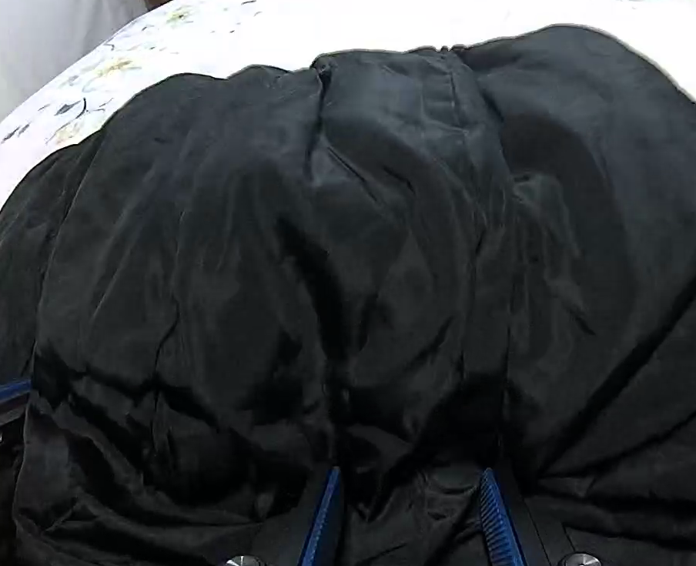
- viewer distance to the spot at pixel column 466, row 396 (inches): 4.0
- larger camera distance the spot at pixel column 551, row 69 or the spot at pixel column 179, row 219: spot at pixel column 551, row 69
- the spot at pixel column 584, row 110 depth (inches): 5.0
- est. distance the spot at pixel column 630, row 474 to the spot at pixel column 551, row 69 (inches): 5.5
- the spot at pixel column 152, row 239 distance to camera (inches): 5.1
